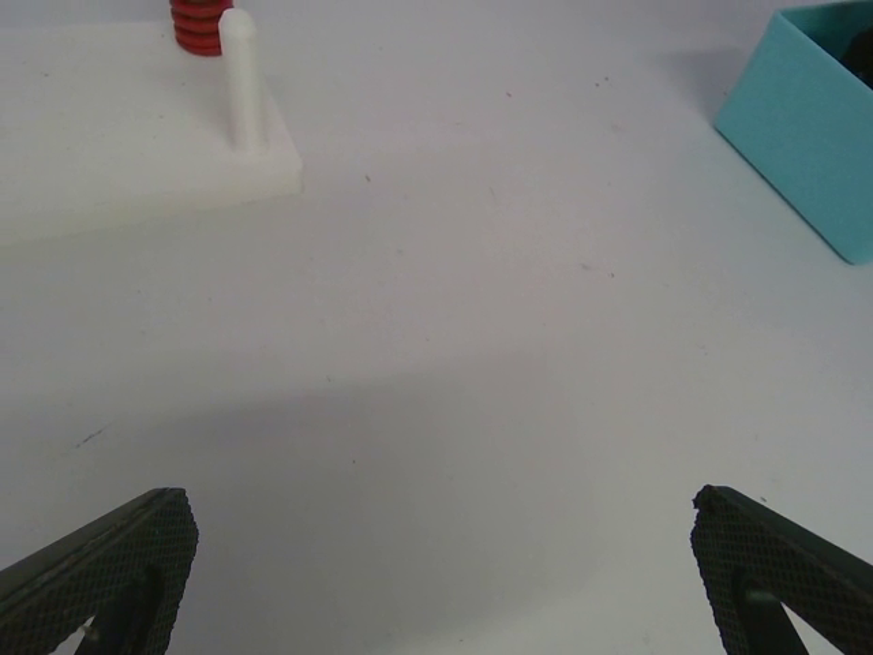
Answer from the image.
Question: Alignment to the white stand at (x=126, y=130), two components please: lateral and vertical. Give it in cm. Answer in a sentence.
Answer: 13.7 centimetres left and 5.2 centimetres up should do it.

Question: The teal bin at (x=795, y=116) — how much sideways and how much up or down to line up, in cm? Tell me briefly.
Answer: 20.3 centimetres right and 5.4 centimetres up.

Question: In gripper-forward terms, how far away is the white stand at (x=126, y=130) from the tips, in cm? Tell me briefly.
Answer: Estimated 17.8 centimetres.

Question: how much the gripper must go left-right, up-down and front-back for touching the large red spring at (x=208, y=41), in cm? Answer in a sentence.
Answer: I'd say 11.1 centimetres left, 8.9 centimetres up and 22.1 centimetres forward.

Question: Tell me whether the jaws would still fall short of the teal bin at (x=795, y=116) once pushed 60 centimetres along their axis.
Answer: No

